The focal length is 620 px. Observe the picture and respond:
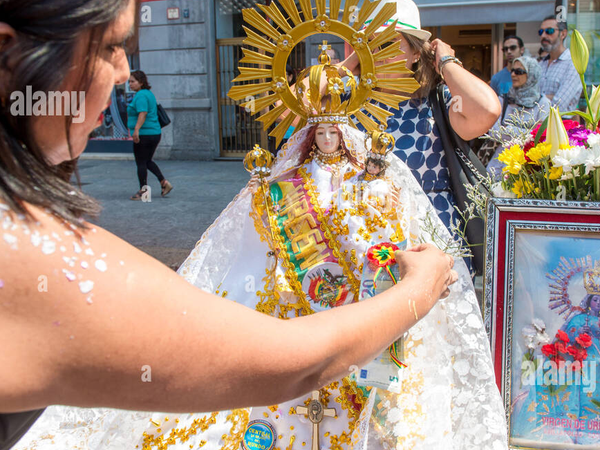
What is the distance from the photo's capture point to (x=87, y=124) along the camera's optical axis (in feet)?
2.78

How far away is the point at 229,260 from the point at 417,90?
3.68 ft

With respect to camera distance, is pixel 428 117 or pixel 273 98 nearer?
pixel 273 98

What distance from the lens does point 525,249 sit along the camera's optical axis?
185 cm

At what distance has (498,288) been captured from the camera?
1858 millimetres

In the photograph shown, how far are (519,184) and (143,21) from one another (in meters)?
11.0

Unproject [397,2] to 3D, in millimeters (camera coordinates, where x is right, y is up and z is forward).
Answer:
(398, 903, 2495)

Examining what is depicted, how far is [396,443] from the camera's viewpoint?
1.69 metres

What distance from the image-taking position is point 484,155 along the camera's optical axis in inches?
143

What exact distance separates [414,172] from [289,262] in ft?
2.91

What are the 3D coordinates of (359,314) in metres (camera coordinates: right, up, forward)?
(0.09, -0.13, 0.90)

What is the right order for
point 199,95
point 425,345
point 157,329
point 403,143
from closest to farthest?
point 157,329 → point 425,345 → point 403,143 → point 199,95

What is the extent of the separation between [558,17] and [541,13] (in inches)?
23.5

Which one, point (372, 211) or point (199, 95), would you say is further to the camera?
point (199, 95)

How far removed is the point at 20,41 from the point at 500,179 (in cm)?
168

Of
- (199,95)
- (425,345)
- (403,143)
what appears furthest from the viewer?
(199,95)

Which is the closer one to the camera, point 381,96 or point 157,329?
point 157,329

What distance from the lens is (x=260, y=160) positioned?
6.36ft

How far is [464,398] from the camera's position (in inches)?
65.6

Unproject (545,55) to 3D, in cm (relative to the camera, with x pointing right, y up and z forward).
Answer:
(284, 197, 699)

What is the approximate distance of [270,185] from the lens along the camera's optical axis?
77.1 inches

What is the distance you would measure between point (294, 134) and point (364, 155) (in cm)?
25

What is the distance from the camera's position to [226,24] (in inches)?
479
